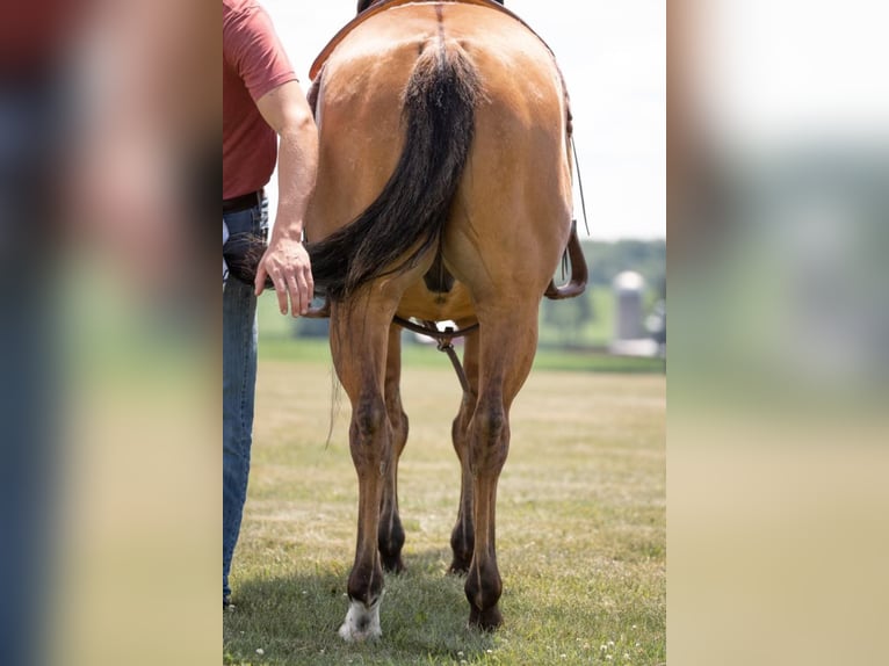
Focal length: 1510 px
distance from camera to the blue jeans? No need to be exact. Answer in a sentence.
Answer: The blue jeans sit about 12 ft away.
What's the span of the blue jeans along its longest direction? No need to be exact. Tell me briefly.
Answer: Around 3 ft, longest side.
